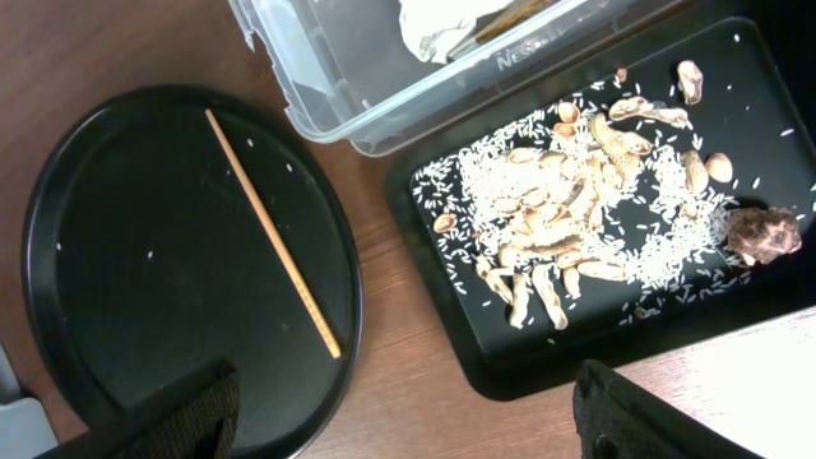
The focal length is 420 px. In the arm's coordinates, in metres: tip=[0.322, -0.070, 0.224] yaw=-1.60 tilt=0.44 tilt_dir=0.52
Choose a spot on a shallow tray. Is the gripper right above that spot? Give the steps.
Shallow tray: pixel (517, 361)
Spot straight below the gripper: (477, 258)
Error right in the image: about 0.030 m
Error up in the image: about -0.078 m
Image right, in the arm's axes = (cos(yaw), sin(yaw)) = (cos(-1.60), sin(-1.60)) = (-0.029, -1.000)
Image up, in the arm's axes = (-sin(yaw), cos(yaw)) = (1.000, -0.029)
Move = error right * image right + error up * image up = 0.030 * (-0.029, -1.000) + (-0.078) * (1.000, -0.029) = (-0.079, -0.028) m
Goal = tip + move = (0.322, -0.070) + (-0.079, -0.028) = (0.243, -0.098) m
Length of the move = sqrt((-0.079)^2 + (-0.028)^2) = 0.084 m
Lined up (within 0.02 m)? 0.084 >= 0.02, so no
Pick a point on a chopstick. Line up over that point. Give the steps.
Chopstick: pixel (250, 191)
Spot straight below the gripper: (477, 258)
Error right in the image: about -0.195 m
Error up in the image: about 0.051 m
Image right, in the arm's axes = (cos(yaw), sin(yaw)) = (cos(-1.60), sin(-1.60)) = (-0.029, -1.000)
Image up, in the arm's axes = (-sin(yaw), cos(yaw)) = (1.000, -0.029)
Move = error right * image right + error up * image up = -0.195 * (-0.029, -1.000) + 0.051 * (1.000, -0.029) = (0.057, 0.194) m
Goal = tip + move = (0.322, -0.070) + (0.057, 0.194) = (0.379, 0.124) m
Length of the move = sqrt(0.057^2 + 0.194^2) = 0.202 m
Lined up before the move (within 0.02 m)? 0.202 >= 0.02, so no
